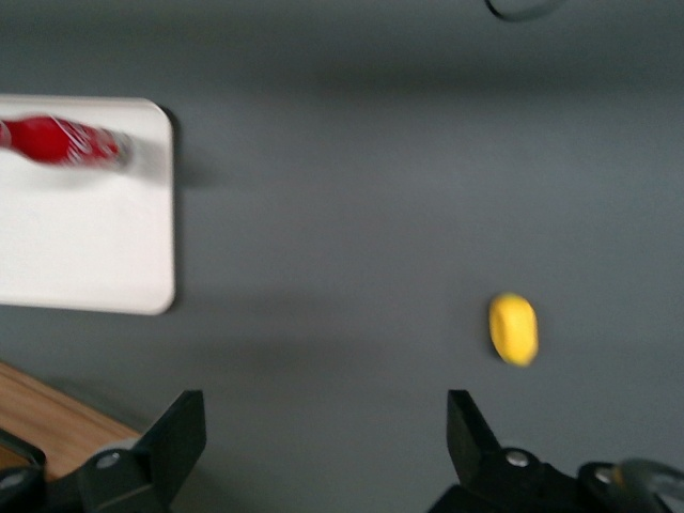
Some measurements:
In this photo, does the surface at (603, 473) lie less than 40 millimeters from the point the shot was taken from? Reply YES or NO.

NO

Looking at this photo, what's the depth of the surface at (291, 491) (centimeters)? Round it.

~56 centimeters

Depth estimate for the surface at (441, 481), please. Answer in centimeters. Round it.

~54 centimeters

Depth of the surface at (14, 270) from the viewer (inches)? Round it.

~21 inches

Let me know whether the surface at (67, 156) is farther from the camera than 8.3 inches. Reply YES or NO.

YES

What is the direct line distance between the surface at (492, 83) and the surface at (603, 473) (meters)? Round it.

~0.47 meters

